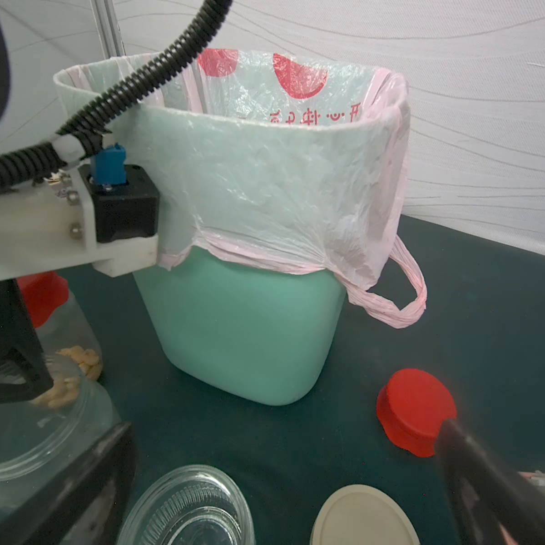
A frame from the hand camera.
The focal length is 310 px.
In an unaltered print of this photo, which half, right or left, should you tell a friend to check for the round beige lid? Right
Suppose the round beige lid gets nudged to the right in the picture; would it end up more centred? No
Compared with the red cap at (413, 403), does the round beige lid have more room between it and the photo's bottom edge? No
